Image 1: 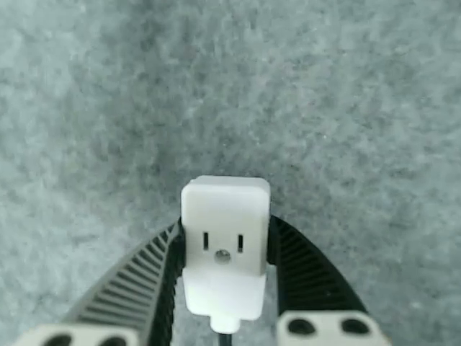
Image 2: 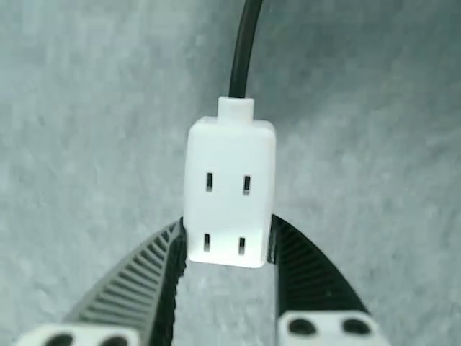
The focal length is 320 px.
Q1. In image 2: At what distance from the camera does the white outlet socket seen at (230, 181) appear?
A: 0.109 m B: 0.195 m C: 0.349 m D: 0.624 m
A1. A

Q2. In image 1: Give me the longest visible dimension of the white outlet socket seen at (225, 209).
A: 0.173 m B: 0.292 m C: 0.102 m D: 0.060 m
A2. D

